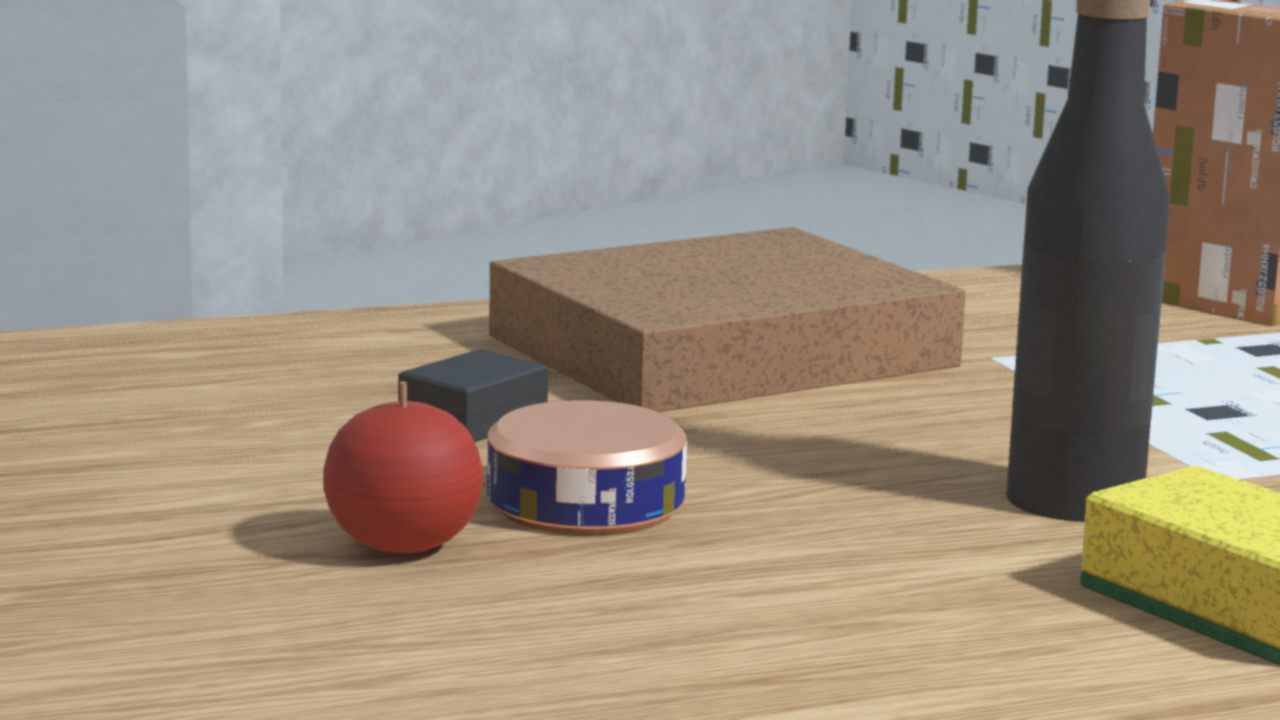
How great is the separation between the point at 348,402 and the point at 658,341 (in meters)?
0.153

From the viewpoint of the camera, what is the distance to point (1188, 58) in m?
1.422

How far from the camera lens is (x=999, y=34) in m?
5.299

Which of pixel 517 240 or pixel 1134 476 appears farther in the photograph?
pixel 517 240

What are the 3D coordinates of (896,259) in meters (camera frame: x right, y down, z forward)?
(0.484, -0.190, 4.822)

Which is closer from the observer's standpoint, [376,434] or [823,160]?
[376,434]

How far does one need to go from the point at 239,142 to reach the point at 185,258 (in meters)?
0.236

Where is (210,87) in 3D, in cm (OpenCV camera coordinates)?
(-63.3, -40.2, 376.8)

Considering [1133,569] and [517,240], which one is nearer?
[1133,569]

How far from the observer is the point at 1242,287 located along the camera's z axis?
1.426m

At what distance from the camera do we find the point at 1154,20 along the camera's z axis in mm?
5017

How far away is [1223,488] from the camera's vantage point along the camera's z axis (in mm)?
1020

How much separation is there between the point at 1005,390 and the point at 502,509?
0.323 meters

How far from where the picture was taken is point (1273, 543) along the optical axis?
959mm

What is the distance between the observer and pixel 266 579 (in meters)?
1.004

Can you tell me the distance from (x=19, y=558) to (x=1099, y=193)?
0.464 m

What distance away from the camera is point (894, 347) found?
4.256ft
